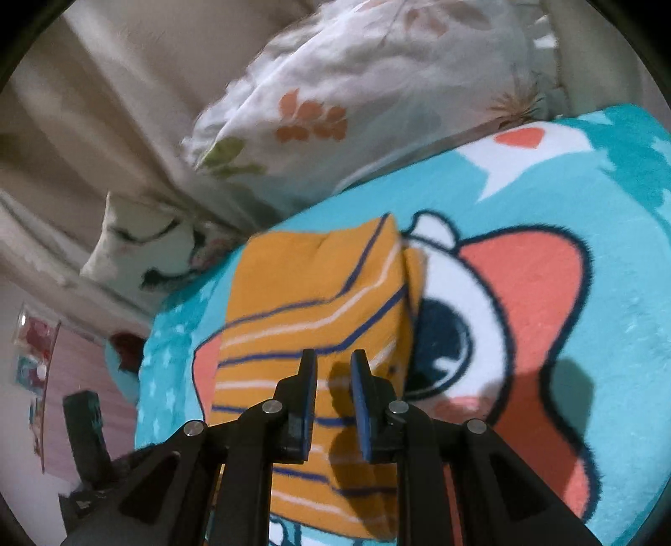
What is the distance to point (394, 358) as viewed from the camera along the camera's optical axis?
157 millimetres

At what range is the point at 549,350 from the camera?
0.396 ft

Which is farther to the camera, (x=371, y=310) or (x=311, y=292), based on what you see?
(x=311, y=292)

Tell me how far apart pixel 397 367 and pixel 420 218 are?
0.485 ft

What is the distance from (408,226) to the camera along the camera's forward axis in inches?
9.48

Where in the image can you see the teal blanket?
(587, 202)

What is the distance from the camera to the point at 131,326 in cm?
101.1

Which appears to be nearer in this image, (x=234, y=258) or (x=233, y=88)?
(x=233, y=88)

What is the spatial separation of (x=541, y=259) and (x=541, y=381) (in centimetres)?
8.9

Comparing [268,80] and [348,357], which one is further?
[268,80]

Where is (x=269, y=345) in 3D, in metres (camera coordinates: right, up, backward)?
(-0.048, -0.043, -0.192)

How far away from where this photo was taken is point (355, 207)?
0.299m

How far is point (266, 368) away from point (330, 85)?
0.257 meters

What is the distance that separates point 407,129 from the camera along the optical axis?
0.746ft

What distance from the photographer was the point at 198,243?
435 mm

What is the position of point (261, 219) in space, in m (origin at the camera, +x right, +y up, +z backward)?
(-0.134, 0.133, -0.471)

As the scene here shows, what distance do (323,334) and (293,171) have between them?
0.224 metres

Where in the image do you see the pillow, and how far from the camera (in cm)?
[357,84], 18.6 cm

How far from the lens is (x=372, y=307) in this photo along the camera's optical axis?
0.173m
